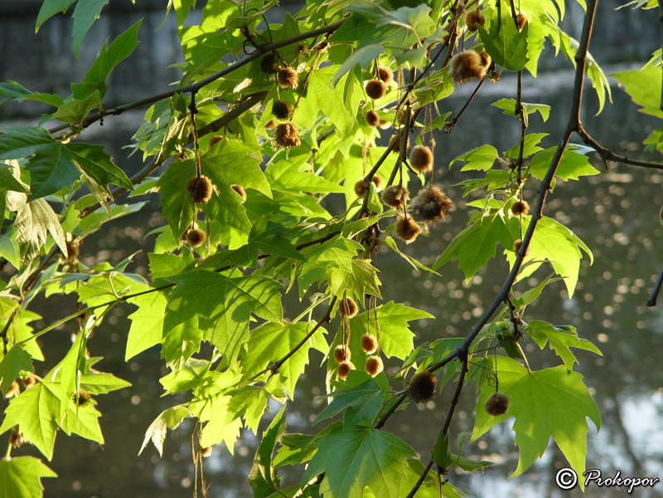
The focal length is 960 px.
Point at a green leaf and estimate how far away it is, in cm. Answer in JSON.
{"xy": [541, 412], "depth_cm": 91.6}
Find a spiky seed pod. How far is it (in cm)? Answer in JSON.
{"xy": [431, 204], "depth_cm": 82.9}
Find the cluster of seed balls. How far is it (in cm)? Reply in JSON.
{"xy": [282, 105], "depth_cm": 97.3}
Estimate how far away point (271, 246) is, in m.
0.906
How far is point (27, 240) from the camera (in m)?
0.959
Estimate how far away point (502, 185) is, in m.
1.002
